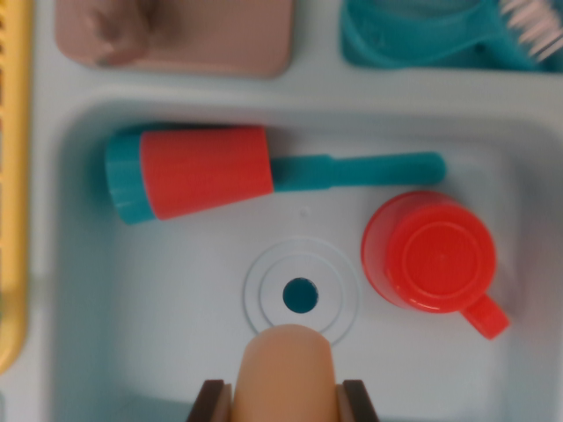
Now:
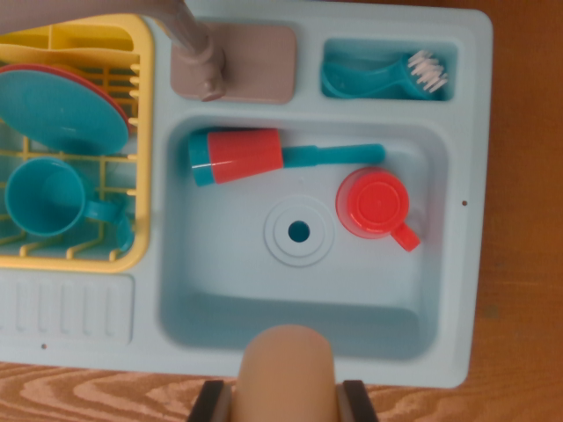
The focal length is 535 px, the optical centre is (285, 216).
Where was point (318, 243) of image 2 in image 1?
[331, 314]
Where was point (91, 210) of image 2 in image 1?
out of view
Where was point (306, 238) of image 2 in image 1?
[312, 307]
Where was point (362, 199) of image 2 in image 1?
[414, 251]
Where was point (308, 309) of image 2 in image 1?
out of view
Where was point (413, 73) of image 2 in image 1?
[510, 23]
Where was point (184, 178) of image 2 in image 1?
[103, 210]
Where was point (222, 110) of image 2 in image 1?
[157, 90]
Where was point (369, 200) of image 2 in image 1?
[425, 253]
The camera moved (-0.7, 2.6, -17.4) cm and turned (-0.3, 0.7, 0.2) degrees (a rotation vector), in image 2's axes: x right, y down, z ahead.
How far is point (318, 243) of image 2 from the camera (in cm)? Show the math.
Same point in image 1: (331, 314)
Lens distortion: small
Corrected for the turn = (331, 314) rotated by (0.3, -0.7, -0.2) degrees = (325, 311)
Disparity in y = 311 - 243 = 68 px
Pixels from centre = 311 - 216 = 95 px
Depth = (focal length * move down - pixels from centre * move ahead) / disparity = (535 * 2.6 - 95 * (-17.4)) / 68 = (1391 - (-1653)) / 68 = 3044 / 68 = 44.8 cm
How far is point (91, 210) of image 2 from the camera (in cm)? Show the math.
Same point in image 1: out of view, so can't triangulate
Estimated depth ≈ 39.9 cm
